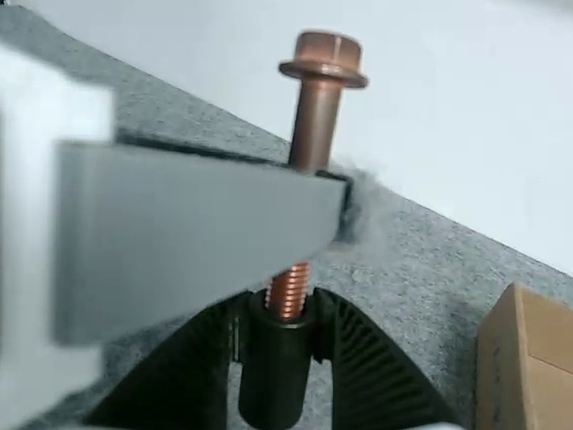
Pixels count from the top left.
Operator: Can you tell me which is farther away, the bolt @ <317, 86> or point <563, 209>?
(A) point <563, 209>
(B) the bolt @ <317, 86>
Robot: A
Operator: Point <295, 123> vs point <407, 64>: is the first one nearer the camera?
(A) Yes
(B) No
Robot: A
Operator: How far off is point <262, 338> from point <407, 64>?
(A) 23 centimeters
(B) 37 centimeters
Robot: B
